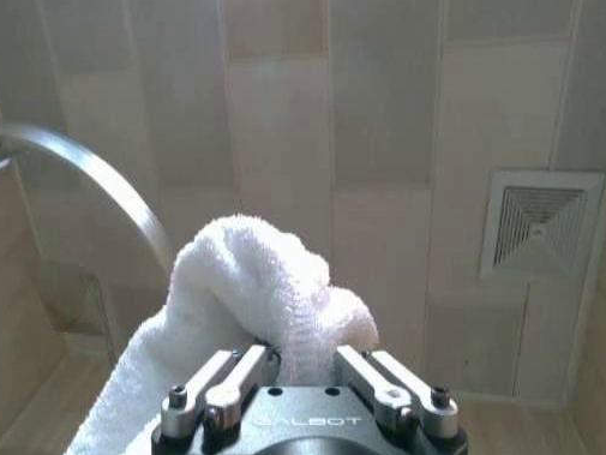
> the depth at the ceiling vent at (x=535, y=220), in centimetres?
around 113 cm
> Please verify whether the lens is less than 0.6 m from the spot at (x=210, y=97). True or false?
false
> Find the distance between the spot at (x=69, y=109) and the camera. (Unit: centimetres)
around 131 cm
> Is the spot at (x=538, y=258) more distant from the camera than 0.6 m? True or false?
true
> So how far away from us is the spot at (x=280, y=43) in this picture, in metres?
around 1.10 m
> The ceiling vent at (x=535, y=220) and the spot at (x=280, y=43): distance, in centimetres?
around 81 cm
